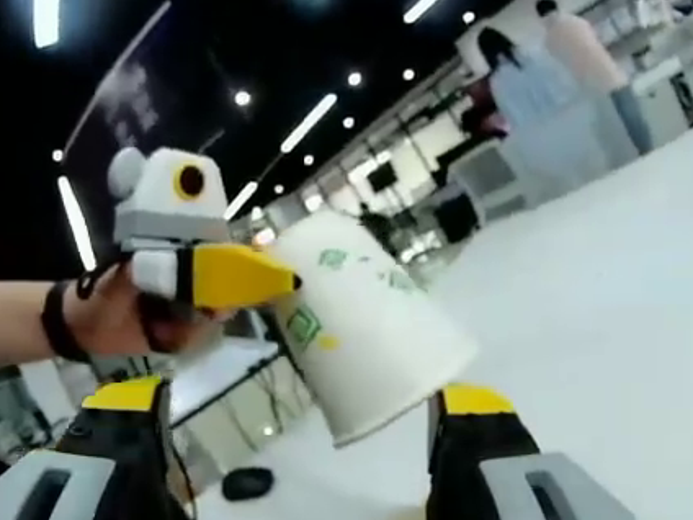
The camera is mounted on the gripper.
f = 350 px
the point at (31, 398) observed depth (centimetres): 350
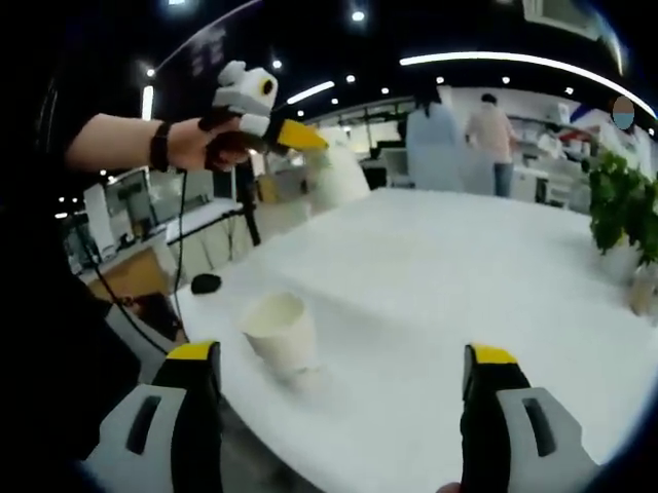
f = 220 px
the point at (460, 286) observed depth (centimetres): 36
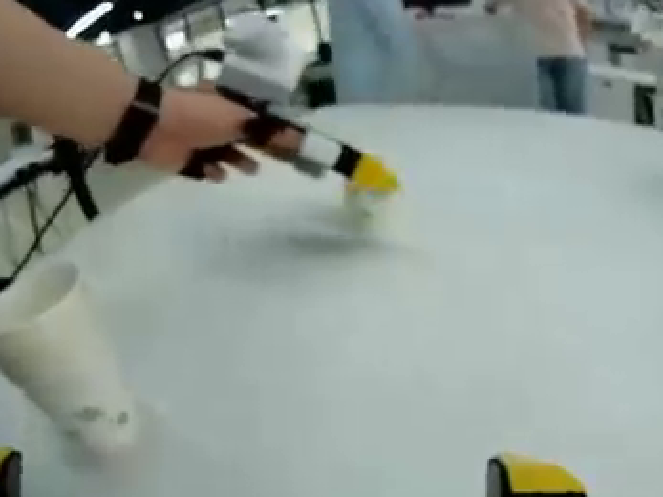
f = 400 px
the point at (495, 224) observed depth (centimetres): 41
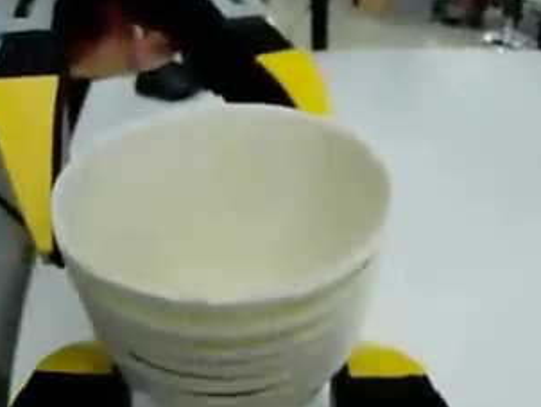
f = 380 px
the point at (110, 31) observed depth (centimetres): 15
